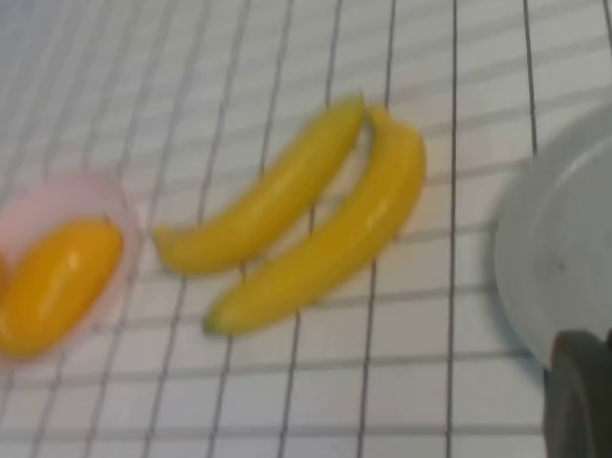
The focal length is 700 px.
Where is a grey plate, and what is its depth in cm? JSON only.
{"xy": [603, 245], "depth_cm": 36.3}
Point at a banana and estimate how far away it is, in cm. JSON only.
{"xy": [213, 245], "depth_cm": 46.7}
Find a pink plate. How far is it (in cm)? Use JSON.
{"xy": [76, 195], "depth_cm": 60.2}
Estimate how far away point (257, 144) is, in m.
0.55
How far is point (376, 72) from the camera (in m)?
0.51
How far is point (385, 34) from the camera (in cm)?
52.2
